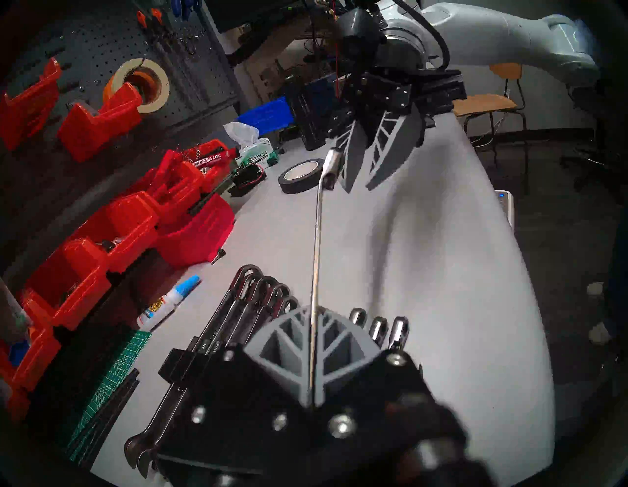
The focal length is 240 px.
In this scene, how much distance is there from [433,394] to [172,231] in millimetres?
434

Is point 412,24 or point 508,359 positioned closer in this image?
point 508,359

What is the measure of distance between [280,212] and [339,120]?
258 mm

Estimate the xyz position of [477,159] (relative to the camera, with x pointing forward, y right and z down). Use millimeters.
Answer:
(357, 269, -139)

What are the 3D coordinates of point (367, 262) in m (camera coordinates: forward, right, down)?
(0.272, 0.063, 0.020)

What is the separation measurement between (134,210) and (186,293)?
15.2 cm

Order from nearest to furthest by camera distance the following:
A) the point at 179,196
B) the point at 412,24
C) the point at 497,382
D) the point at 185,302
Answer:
1. the point at 497,382
2. the point at 412,24
3. the point at 185,302
4. the point at 179,196

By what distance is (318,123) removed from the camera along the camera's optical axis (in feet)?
2.20

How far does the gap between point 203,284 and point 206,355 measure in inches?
6.65

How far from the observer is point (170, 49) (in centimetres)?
51.6

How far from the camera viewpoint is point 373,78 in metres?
0.19

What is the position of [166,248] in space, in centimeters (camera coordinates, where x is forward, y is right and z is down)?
(38.8, -25.0, 0.6)

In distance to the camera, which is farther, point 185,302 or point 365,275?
point 185,302

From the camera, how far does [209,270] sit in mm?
385

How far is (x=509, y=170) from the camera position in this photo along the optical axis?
163.8 centimetres

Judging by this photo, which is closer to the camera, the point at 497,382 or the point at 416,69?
the point at 497,382

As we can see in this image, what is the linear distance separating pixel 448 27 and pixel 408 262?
296mm

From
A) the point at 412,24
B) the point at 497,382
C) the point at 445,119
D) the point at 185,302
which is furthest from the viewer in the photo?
the point at 445,119

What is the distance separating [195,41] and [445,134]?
74.2 cm

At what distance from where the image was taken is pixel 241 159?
2.212 ft

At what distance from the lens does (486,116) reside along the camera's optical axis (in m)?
1.86

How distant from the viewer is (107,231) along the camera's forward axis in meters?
0.38

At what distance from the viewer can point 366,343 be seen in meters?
0.09
